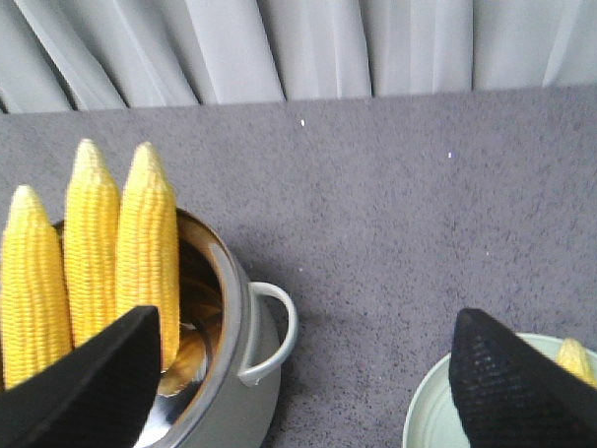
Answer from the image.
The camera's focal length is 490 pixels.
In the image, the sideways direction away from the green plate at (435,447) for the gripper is left.
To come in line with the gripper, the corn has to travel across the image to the right.
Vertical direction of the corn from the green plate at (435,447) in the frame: up
